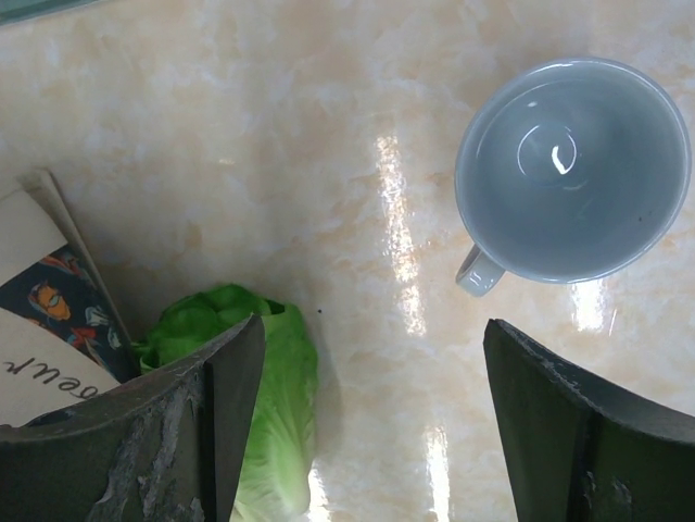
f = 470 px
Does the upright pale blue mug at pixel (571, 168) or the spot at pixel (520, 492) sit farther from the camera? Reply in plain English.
The upright pale blue mug at pixel (571, 168), it's more distant.
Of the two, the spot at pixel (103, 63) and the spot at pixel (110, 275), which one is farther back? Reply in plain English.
Farther: the spot at pixel (110, 275)
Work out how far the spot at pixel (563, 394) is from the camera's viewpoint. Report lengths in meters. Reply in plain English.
I'd estimate 0.084 m.
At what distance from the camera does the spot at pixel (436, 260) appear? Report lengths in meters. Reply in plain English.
It's about 0.299 m away.
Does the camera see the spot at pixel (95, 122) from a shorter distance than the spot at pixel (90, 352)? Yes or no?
No
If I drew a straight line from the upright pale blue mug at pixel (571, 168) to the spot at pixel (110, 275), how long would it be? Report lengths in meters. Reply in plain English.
Roughly 0.337 m.
